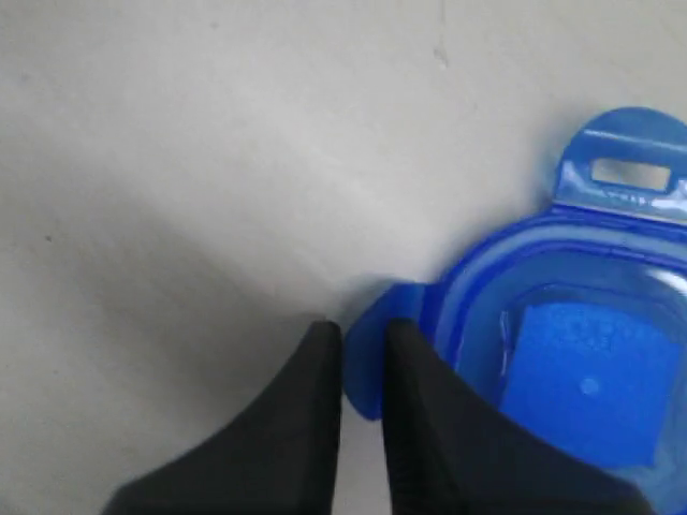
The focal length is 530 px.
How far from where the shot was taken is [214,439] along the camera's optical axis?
6.9 cm

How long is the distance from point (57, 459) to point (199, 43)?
0.327ft

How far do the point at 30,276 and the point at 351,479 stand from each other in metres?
0.090

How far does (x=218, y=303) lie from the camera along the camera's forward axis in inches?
4.95

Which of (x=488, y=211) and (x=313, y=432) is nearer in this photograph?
(x=313, y=432)

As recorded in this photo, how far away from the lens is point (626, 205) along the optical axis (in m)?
0.125

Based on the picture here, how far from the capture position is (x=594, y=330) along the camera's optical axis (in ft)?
0.391

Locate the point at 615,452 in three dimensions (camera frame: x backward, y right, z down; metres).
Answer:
(-0.120, 0.061, 0.048)

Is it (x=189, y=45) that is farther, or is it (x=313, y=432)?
(x=189, y=45)

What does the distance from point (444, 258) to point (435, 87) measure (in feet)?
0.142

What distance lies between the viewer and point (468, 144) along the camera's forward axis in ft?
0.446

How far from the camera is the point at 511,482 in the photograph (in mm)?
56

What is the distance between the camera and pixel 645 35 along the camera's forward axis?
144 mm

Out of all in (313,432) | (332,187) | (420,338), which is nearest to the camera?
(313,432)

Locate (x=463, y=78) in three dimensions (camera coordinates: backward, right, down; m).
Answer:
(-0.135, 0.030, -0.040)

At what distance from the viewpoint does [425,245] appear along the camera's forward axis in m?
0.135

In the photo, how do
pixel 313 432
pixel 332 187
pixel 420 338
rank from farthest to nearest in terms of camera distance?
pixel 332 187
pixel 420 338
pixel 313 432

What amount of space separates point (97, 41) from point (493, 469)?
11.5 centimetres

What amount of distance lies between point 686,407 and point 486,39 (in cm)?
10.1

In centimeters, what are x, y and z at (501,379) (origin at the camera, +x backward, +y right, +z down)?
(-12.2, 3.6, 3.3)

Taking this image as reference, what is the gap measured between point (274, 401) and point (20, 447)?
0.247 feet

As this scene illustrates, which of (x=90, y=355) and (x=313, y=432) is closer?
(x=313, y=432)

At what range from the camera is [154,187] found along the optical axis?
0.122m
